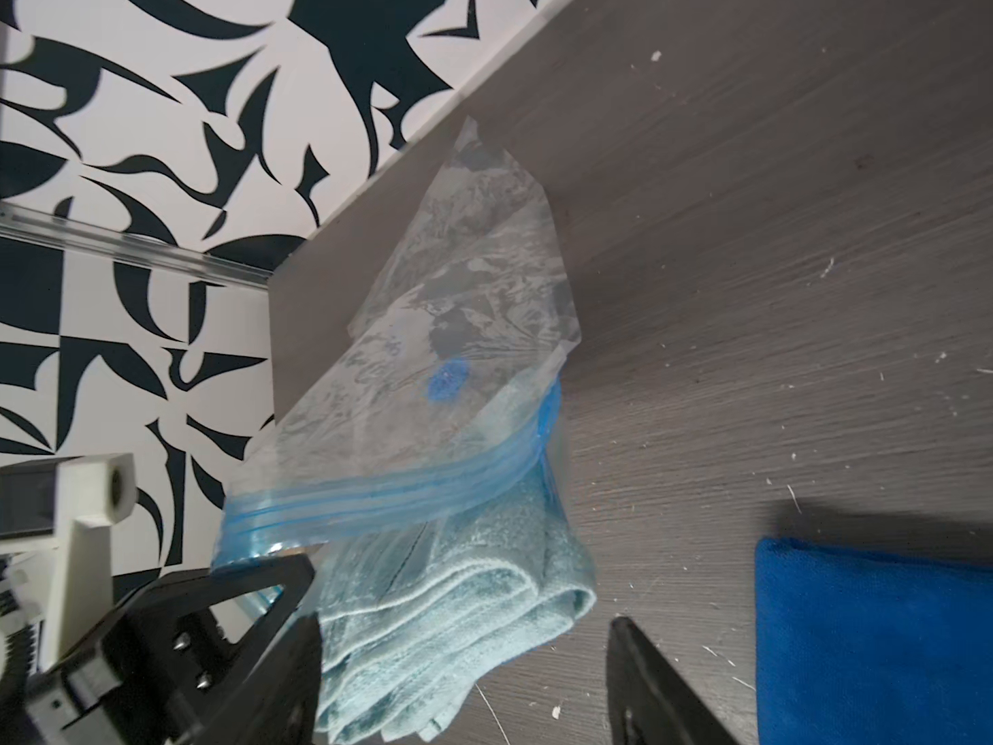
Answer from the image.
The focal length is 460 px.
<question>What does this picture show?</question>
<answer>A robot gripper is over a dark wood-look surface, near a folded pale cloth partly inside a clear zip bag, with a blue cloth to the right and black-and-white patterned panels behind.</answer>
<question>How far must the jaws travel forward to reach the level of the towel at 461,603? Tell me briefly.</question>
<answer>About 6 cm along the axis.</answer>
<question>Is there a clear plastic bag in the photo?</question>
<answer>Yes, there is a clear plastic bag.</answer>
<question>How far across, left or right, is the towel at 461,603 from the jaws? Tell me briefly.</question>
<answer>Around 1 cm to the left.</answer>
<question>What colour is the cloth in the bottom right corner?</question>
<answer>Blue</answer>
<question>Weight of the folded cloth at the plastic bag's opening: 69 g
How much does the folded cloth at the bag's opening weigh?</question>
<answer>69 g</answer>
